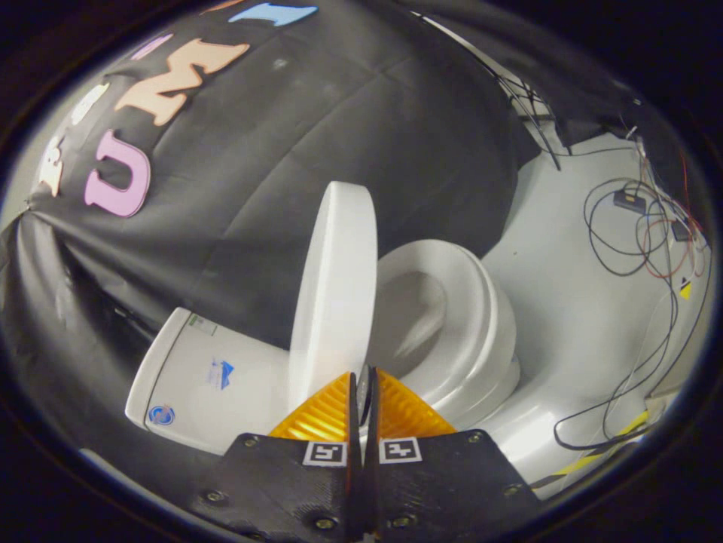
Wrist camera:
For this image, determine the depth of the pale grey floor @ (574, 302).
403 mm.
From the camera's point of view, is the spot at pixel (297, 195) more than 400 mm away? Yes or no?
Yes.
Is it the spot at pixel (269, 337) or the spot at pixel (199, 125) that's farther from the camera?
The spot at pixel (269, 337).
